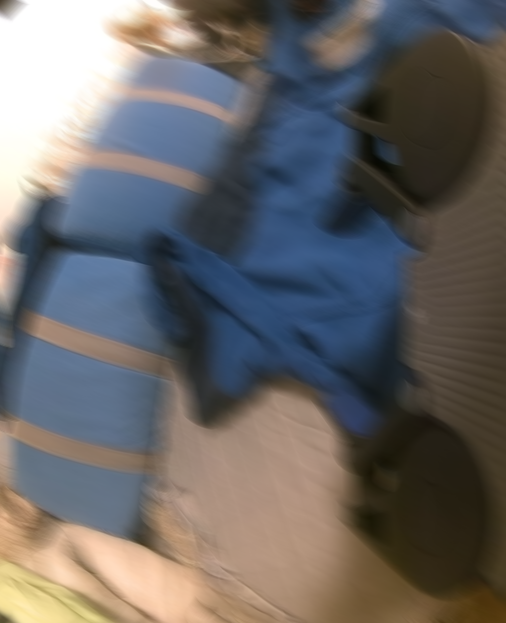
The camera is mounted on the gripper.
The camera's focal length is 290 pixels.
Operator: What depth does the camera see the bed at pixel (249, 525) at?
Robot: Depth: 11.4 inches.
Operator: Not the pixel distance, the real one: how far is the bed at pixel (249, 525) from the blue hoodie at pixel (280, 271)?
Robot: Roughly 12.1 inches in a straight line.
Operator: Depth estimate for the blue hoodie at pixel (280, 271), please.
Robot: Around 12.4 inches.
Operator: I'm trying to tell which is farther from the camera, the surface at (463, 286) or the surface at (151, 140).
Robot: The surface at (151, 140) sits farther back.
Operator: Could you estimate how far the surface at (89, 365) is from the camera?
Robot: About 17.5 inches from the camera.
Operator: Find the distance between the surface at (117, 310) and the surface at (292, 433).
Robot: Looks like 14.9 inches.
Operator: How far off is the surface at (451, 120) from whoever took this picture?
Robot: That's 1.6 inches.
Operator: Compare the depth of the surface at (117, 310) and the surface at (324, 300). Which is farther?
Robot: the surface at (117, 310)
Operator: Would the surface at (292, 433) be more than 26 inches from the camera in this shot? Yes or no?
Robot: no
